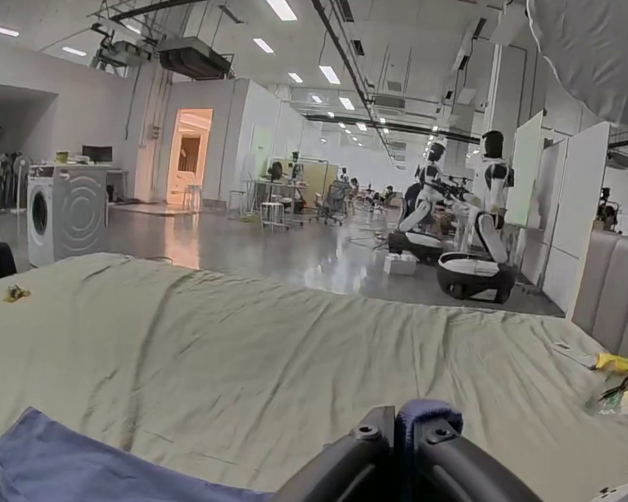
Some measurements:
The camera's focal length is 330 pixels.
Q1. At what distance from the camera does pixel 431,137 appear?
A1. It's about 22.6 ft away.

Q2. Compared with pixel 320,64, is pixel 545,163 farther from the camera?
A2. No

Q3. How far is pixel 211,33 from where the picture was taken?
A3. 21.1 ft.

